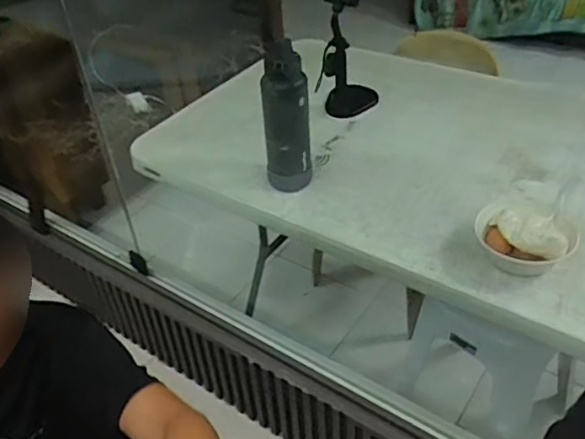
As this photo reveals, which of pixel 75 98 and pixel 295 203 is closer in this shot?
pixel 295 203

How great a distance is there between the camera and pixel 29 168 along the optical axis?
191.4cm

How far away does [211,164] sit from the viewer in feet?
4.244

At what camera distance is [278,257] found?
77.03 inches

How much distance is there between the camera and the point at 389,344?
5.785 feet

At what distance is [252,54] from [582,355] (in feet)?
7.242

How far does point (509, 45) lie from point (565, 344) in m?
1.971

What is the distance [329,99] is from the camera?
1471 mm

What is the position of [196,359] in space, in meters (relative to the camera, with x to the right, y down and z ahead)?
(-0.270, 0.393, 1.676)

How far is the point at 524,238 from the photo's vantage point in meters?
0.939

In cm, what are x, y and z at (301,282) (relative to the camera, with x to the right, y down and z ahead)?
(3.0, 20.6, 195.3)

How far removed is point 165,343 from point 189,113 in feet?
2.290

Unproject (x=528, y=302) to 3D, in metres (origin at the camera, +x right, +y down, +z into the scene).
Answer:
(0.371, 0.131, 0.952)

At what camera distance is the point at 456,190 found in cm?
118.2

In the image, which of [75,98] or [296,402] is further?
[75,98]

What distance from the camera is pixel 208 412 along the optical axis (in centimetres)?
171.0

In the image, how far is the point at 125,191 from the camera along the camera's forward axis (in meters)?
2.413

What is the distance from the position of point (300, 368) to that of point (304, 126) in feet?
1.892

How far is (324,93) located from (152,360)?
938 millimetres

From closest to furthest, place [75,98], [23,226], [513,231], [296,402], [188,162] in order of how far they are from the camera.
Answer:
[513,231] → [188,162] → [296,402] → [23,226] → [75,98]

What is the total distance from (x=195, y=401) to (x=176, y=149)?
2.618 ft

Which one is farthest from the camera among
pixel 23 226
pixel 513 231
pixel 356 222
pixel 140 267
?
pixel 23 226
